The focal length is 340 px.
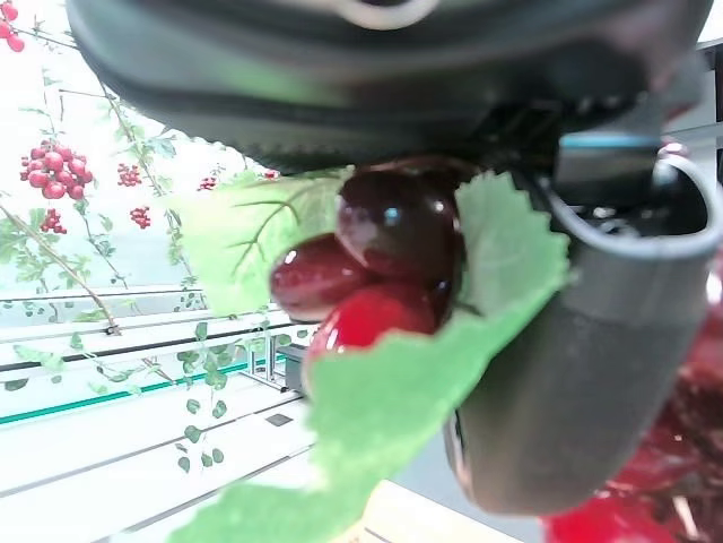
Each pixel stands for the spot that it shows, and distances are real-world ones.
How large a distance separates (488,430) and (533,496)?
0.014 meters

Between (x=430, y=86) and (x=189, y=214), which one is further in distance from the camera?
(x=189, y=214)

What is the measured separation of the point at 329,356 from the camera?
2.43 inches

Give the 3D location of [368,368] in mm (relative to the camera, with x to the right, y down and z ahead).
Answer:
(-2, 15, 61)

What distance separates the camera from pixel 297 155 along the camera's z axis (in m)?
0.062

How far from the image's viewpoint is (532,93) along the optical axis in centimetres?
4.7

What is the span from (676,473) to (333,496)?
0.290 ft

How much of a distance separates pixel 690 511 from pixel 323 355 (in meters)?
0.106

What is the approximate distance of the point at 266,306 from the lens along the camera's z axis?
92mm

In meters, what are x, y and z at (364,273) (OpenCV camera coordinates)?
(-0.004, -0.002, 0.072)

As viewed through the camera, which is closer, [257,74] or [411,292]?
[257,74]

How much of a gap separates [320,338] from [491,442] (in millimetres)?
36

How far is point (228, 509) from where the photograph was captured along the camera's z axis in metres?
0.068

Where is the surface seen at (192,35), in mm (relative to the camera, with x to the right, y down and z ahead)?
(-23, -30, 42)

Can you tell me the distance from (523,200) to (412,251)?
0.071 ft

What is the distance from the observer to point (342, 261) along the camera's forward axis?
2.89 inches

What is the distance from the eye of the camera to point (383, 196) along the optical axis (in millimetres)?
64

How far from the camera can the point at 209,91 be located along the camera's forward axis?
4.8 centimetres

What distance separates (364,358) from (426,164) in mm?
38

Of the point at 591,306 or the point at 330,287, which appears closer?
the point at 591,306

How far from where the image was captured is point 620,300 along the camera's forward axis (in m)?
0.046
